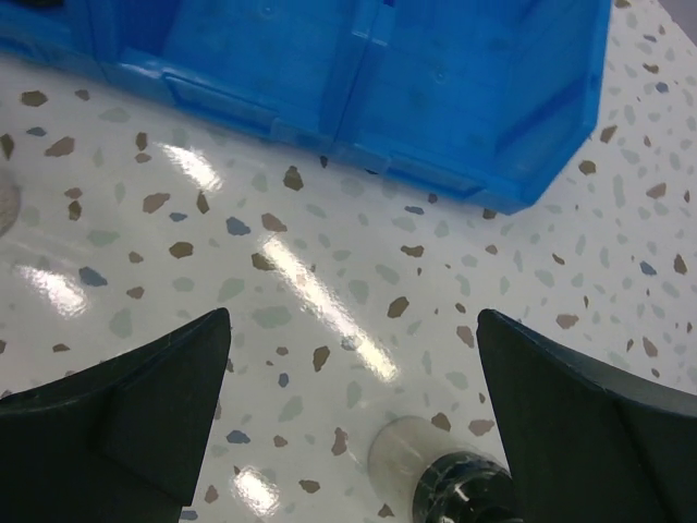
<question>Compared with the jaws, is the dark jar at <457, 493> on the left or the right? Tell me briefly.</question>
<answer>For alignment with the dark jar at <457, 493>, the direction of travel is right.</answer>
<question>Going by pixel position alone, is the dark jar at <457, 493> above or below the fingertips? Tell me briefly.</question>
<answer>In the picture, the dark jar at <457, 493> is below the fingertips.</answer>
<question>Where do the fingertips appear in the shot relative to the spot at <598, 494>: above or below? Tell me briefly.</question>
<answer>In the shot, the fingertips are above the spot at <598, 494>.</answer>
